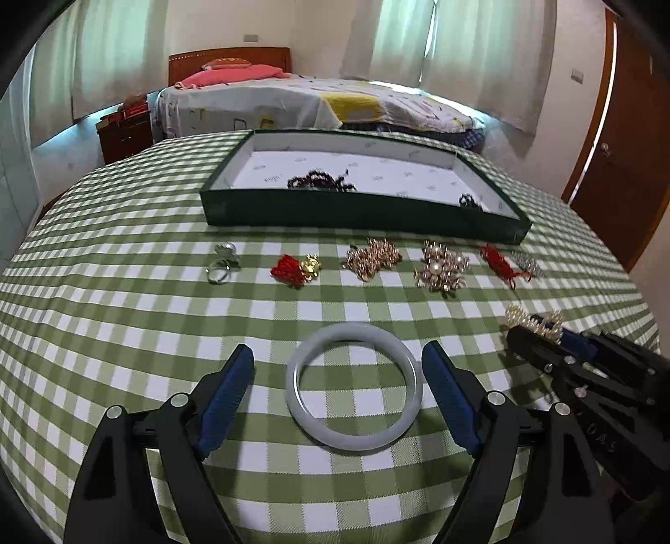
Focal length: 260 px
What's the camera's distance to the spot at pixel (329, 205), in cm? Number only.
19.7
Quick one: depth of the spot at pixel (332, 270), in cm? Number only.
18.0
Need to know the nearer one: the spot at pixel (277, 150) or the spot at pixel (168, 190).
spot at pixel (168, 190)
For the spot at pixel (251, 487) and the spot at pixel (509, 396), whose distance to the camera is larger?
spot at pixel (509, 396)
What's the camera's distance to the spot at pixel (322, 337), in cm? Number only.
13.5
